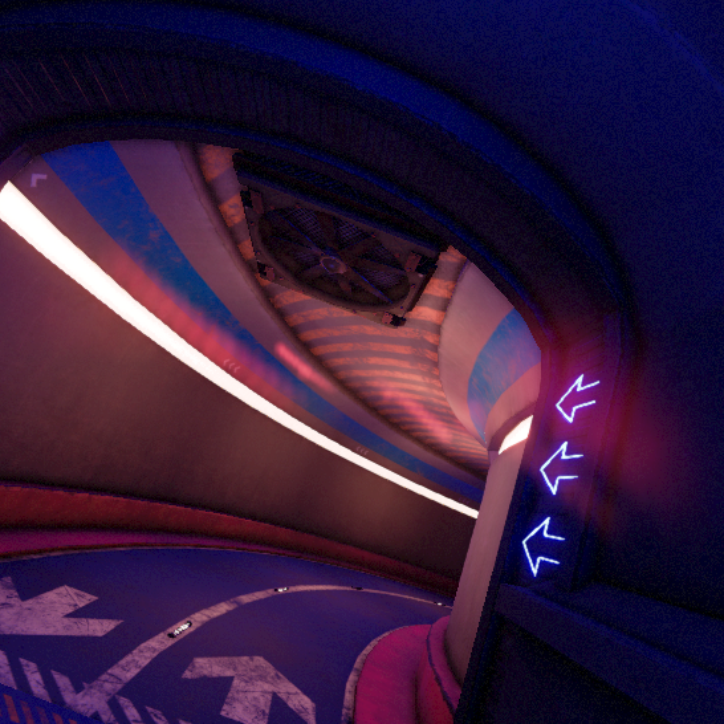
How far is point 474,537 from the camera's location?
14.3 metres

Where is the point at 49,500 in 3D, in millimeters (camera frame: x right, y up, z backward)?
(-10555, -4707, -13789)

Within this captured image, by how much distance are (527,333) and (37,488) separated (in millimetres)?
15660

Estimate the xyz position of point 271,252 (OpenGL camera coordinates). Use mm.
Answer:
(-3117, 3672, -14612)

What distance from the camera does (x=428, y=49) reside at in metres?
7.77

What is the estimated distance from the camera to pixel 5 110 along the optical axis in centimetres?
886

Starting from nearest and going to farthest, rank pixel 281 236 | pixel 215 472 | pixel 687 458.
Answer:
pixel 687 458, pixel 281 236, pixel 215 472

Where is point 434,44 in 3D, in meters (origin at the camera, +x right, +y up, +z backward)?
(1.22, 5.42, -7.66)

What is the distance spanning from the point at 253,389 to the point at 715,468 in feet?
73.4

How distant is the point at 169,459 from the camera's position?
66.0 feet

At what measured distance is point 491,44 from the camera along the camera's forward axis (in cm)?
720

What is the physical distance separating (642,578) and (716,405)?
2309 millimetres

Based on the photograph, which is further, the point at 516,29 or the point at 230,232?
the point at 230,232

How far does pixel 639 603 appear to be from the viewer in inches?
194

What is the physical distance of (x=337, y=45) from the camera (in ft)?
27.2

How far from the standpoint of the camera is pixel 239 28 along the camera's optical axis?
26.7ft

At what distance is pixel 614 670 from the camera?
4.16m

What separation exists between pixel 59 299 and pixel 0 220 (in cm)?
293

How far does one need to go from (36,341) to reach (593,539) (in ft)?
48.5

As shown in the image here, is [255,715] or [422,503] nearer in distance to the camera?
[255,715]

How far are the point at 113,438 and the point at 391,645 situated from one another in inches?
537

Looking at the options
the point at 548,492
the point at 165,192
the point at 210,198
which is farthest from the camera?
the point at 210,198

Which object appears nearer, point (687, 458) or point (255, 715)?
point (687, 458)
